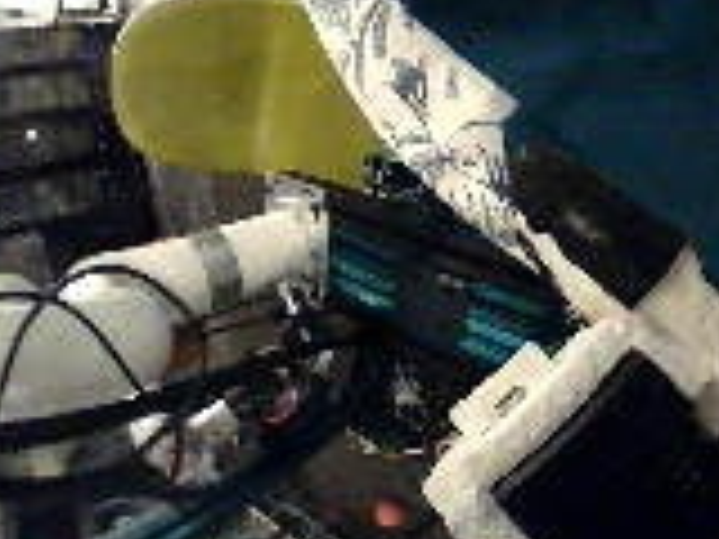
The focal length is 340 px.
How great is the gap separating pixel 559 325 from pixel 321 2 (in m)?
0.421

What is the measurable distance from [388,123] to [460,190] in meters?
0.091

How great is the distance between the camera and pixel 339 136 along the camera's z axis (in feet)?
3.208

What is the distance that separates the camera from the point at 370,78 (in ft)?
0.921

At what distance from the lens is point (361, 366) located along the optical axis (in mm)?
629

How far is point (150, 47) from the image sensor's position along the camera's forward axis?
63.2 cm

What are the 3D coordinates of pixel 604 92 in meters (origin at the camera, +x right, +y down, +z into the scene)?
(0.141, -0.096, 0.148)

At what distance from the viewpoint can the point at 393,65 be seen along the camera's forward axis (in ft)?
0.855

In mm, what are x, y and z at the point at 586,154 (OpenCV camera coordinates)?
(131, -61, 164)

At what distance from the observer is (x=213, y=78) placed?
2.538ft

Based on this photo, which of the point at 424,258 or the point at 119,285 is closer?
the point at 119,285

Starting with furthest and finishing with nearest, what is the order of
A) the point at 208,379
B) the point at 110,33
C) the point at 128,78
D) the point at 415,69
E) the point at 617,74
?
the point at 110,33, the point at 128,78, the point at 208,379, the point at 415,69, the point at 617,74

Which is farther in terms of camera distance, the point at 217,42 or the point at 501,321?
the point at 217,42

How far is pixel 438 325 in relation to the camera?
41.8cm

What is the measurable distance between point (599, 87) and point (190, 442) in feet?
1.965

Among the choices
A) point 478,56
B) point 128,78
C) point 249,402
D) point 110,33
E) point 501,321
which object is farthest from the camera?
point 110,33

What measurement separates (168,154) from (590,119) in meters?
0.927

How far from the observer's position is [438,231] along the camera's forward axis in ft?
1.214

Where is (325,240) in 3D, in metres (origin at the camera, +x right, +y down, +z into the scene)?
(-0.049, -0.041, 0.495)

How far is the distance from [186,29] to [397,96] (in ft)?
2.424

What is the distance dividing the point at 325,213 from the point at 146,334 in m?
0.275

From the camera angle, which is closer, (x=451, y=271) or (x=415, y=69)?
(x=415, y=69)

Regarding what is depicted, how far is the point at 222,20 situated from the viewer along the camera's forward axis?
26.81 inches
